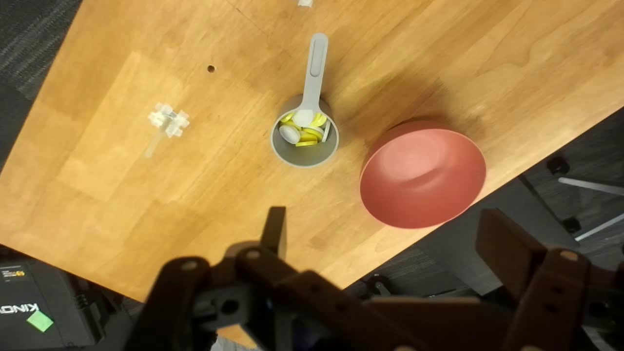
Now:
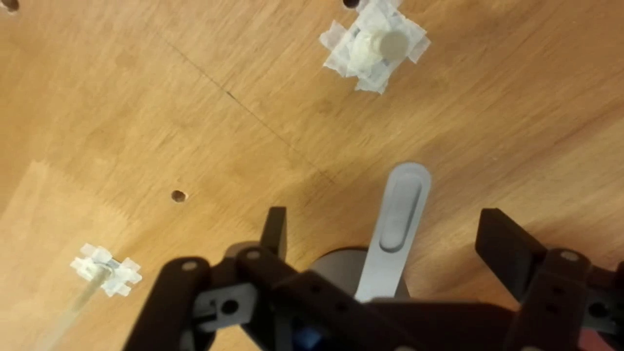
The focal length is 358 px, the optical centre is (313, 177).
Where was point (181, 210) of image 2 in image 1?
[212, 77]
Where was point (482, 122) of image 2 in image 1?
[358, 20]
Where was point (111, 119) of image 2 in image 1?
[177, 25]
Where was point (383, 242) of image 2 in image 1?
[312, 72]
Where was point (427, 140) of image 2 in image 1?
[334, 30]
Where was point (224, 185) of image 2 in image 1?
[235, 61]
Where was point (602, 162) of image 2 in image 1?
[414, 38]
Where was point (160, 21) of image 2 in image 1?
out of view
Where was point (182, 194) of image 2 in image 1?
[213, 67]
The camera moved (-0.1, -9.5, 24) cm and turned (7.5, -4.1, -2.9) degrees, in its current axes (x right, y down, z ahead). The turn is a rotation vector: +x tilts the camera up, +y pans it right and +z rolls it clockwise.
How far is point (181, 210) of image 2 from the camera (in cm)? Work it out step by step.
In image 1: (212, 77)
Lens distortion: small
Corrected for the turn = (212, 77) rotated by (-7.5, 4.1, 2.9) degrees = (245, 123)
Parallax in y = 123 - 210 = -87 px
Pixels from centre = 123 - 177 = -54 px
Depth = (focal length · move down - pixels from centre · move ahead) / parallax = (358 · (-9.5) - (-54) · 24) / (-87) = (-3401 - (-1296)) / (-87) = -2105 / (-87) = 24.2 cm
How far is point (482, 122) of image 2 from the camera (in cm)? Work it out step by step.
In image 1: (358, 20)
Lens distortion: small
Corrected for the turn = (358, 20) rotated by (-7.5, 4.1, 2.9) degrees = (388, 75)
Parallax in x = 388 - 482 = -94 px
Pixels from centre = 388 - 313 = 75 px
Depth = (focal length · move right - pixels from centre · move ahead) / parallax = (358 · (-0.1) - 75 · 24) / (-94) = (-35.8 - 1800) / (-94) = -1835.8 / (-94) = 19.5 cm
